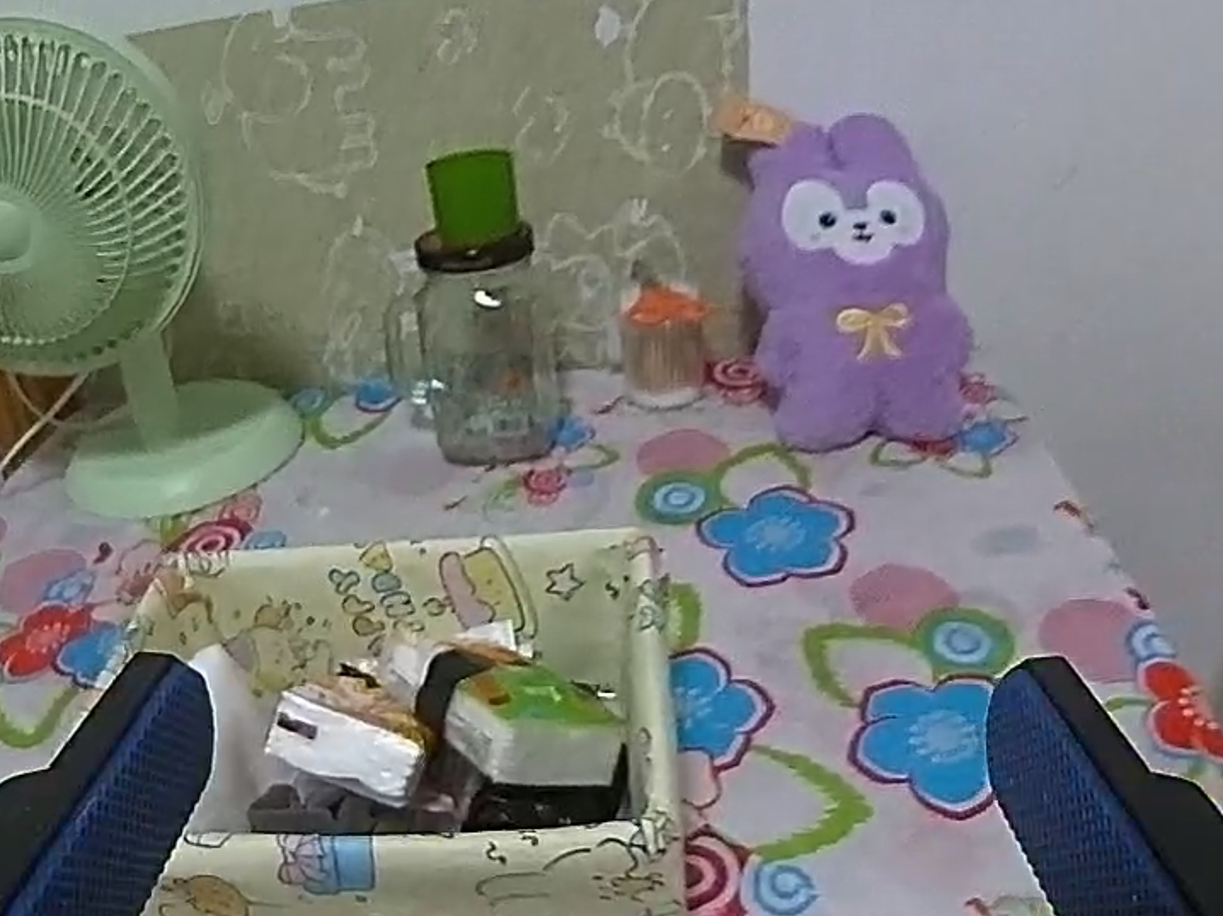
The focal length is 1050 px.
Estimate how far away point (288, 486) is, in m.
0.649
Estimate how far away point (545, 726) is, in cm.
31.1
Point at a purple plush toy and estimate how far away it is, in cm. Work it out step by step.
Location: (864, 339)
Opposite edges: (756, 297), (943, 271)
Apparent size = √((943 - 756)² + (297 - 271)²) = 189 px
Physical size ≈ 12.0 cm
Depth = focal length × physical size / apparent size = 1050 × 12.0 / 189 = 66.7 cm
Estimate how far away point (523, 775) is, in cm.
30.6
